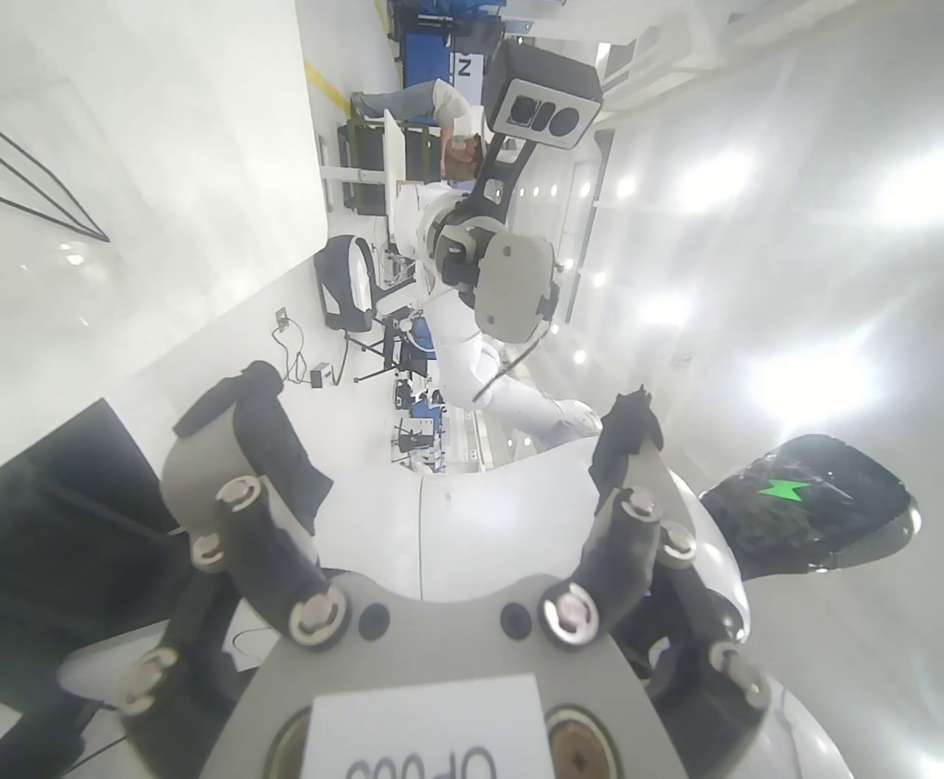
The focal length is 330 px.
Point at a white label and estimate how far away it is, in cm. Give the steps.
Position in the image: (476, 729)
Opposite edges: (310, 726), (544, 726)
Size in the image = 544 - 310 = 234 px
Actual size ≈ 3.3 cm
Depth = focal length · actual size / size in the image = 330 · 3.3 / 234 = 4.7 cm
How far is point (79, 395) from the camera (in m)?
0.215
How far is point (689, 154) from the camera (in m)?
4.326
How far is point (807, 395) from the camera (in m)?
3.378
